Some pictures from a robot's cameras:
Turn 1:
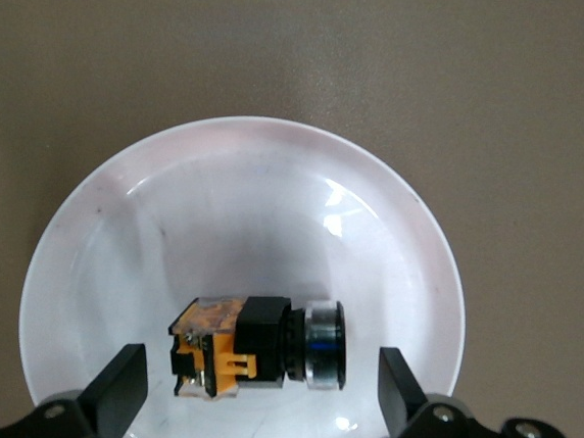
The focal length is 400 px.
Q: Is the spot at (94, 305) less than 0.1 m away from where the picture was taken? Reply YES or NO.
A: NO
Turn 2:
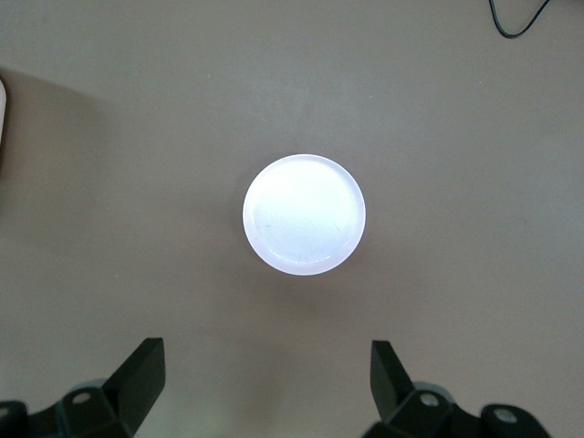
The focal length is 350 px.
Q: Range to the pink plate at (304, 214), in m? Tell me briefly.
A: I'd say 0.545 m.
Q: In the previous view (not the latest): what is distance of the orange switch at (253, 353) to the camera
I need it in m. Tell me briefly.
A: Around 0.147 m.
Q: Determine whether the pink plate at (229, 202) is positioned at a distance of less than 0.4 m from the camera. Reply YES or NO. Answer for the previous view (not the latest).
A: YES
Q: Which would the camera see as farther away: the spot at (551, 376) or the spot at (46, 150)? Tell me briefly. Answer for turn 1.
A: The spot at (551, 376) is further.
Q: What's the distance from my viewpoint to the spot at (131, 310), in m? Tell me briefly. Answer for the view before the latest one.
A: Somewhere near 0.175 m.
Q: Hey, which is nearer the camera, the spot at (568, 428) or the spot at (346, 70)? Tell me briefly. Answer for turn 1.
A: The spot at (346, 70) sits closer.
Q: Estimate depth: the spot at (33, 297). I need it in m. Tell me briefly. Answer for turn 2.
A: The camera is 0.585 m from the spot at (33, 297).
